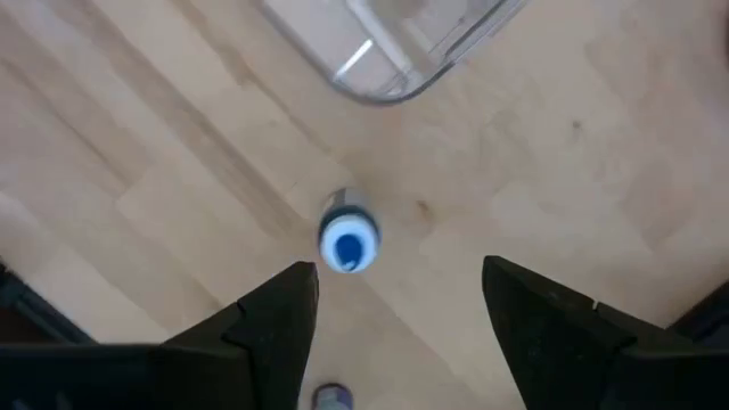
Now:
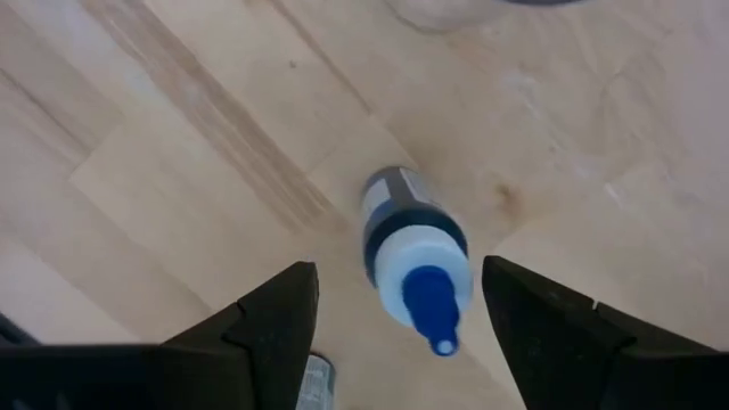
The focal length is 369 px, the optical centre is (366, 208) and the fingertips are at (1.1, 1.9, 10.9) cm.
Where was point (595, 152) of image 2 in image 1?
[482, 174]
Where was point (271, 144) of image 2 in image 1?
[258, 175]
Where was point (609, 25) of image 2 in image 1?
[480, 94]
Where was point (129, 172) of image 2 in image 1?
[158, 198]
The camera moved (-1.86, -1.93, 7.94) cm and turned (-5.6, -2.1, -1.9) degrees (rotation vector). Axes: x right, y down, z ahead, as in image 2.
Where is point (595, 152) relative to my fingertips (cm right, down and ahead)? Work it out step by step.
Same point in image 1: (482, 174)
Lens distortion: small
With the camera's turn undone = (482, 174) rotated by (5.6, 2.1, 1.9) degrees = (500, 141)
Parallax in x = 500 - 595 = -95 px
Pixels from centre = 500 - 366 = 134 px
Depth = (focal length * move right - pixels from centre * move ahead) / parallax = (369 * (-1.86) - 134 * 7.94) / (-95) = (-686.34 - 1063.96) / (-95) = -1750.3 / (-95) = 18.4 cm
Right of the camera = (x - centre x) * depth / focal length = (595 - 366) * 18.4 / 369 = 11.4 cm
Down from the camera = (y - centre y) * depth / focal length = (152 - 208) * 18.4 / 369 = -2.8 cm
Offset = (right, down, depth) - fingertips = (11.4, -2.8, 18.4) - (1.1, 1.9, 10.9) = (10.3, -4.7, 7.5) cm
Is that point where the fingertips would close? no
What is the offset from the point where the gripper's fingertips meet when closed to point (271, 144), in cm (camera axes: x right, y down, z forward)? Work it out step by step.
Same point in image 1: (258, 175)
Lens distortion: small
With the camera's turn undone = (258, 175) rotated by (5.6, 2.1, 1.9) degrees = (273, 135)
Parallax in y = 135 - 144 = -9 px, too small to triangulate
Estimated depth ≈ 17.8 cm
Right of the camera = (x - centre x) * depth / focal length = (271 - 366) * 17.8 / 369 = -4.6 cm
Down from the camera = (y - centre y) * depth / focal length = (144 - 208) * 17.8 / 369 = -3.1 cm
Offset = (right, down, depth) - fingertips = (-4.6, -3.1, 17.8) - (1.1, 1.9, 10.9) = (-5.7, -5.0, 6.9) cm
Is that point where the fingertips would close? no
